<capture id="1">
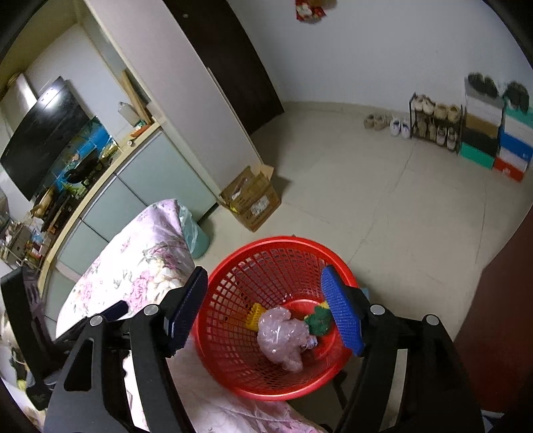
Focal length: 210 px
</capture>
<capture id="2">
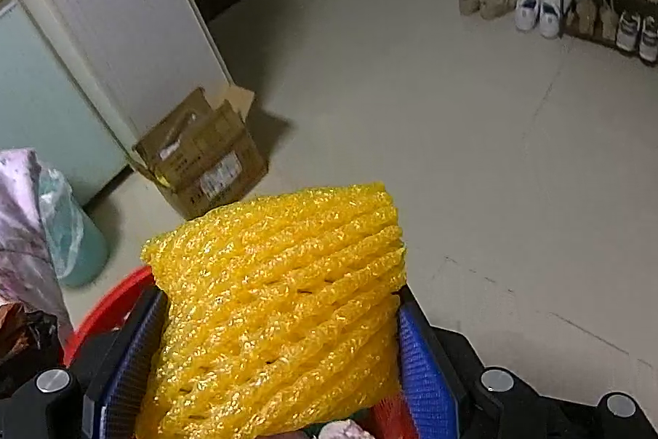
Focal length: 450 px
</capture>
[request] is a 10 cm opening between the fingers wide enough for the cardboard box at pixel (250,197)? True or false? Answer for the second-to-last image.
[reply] False.
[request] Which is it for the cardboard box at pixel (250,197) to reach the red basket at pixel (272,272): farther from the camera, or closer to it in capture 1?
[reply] Closer.
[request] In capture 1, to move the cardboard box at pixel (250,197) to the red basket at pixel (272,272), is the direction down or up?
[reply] Down.
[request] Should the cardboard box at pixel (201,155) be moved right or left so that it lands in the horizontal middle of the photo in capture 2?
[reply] Right.
